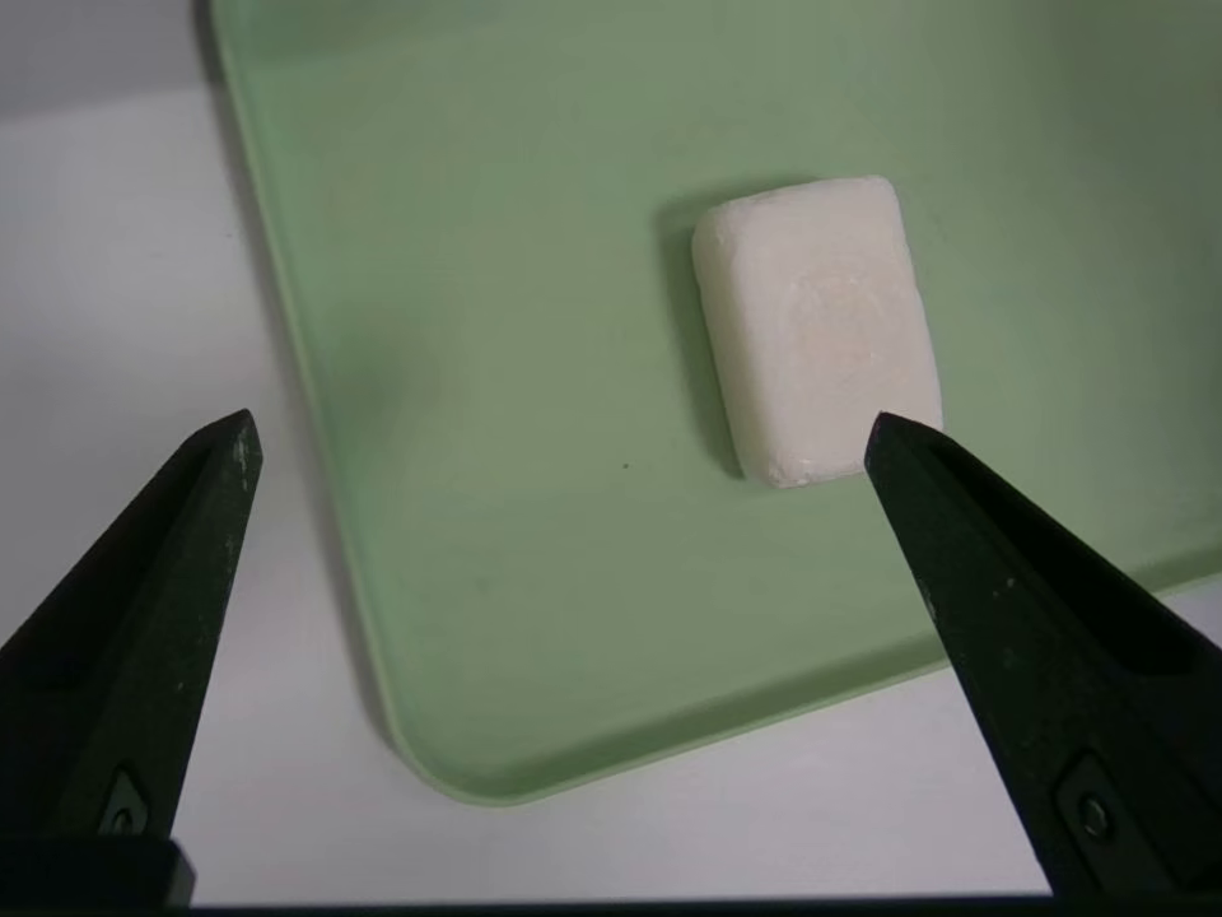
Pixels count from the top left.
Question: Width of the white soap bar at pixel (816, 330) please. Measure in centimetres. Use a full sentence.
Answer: For the white soap bar at pixel (816, 330), the width is 6.4cm.

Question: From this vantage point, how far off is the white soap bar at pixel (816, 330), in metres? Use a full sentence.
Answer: The range from the camera to the white soap bar at pixel (816, 330) is 0.236m.

